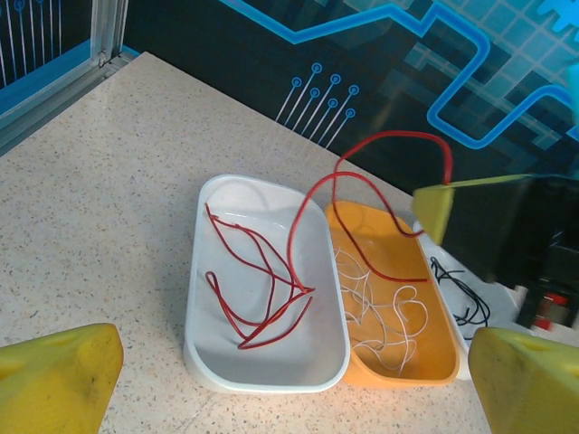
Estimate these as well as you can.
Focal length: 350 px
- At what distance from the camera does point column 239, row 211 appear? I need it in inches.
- 18.3 in.
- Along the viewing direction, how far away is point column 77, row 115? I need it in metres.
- Depth: 0.459 m.
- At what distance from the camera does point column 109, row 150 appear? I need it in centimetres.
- Somewhere near 44.9 cm.
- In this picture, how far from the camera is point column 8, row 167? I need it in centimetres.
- The camera is 37.5 cm from point column 8, row 167.
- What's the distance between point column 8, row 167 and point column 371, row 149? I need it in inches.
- It comes to 21.8 in.
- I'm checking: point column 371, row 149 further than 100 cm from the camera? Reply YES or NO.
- NO
